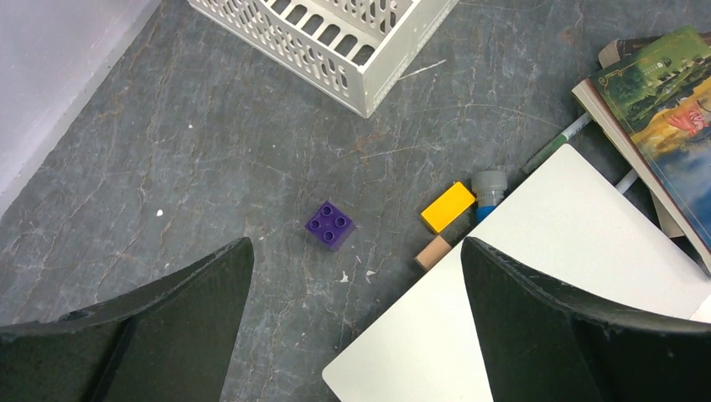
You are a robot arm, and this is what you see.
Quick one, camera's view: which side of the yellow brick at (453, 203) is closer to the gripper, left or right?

Left.

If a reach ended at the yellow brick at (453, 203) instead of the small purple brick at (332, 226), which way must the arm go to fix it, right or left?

Left.

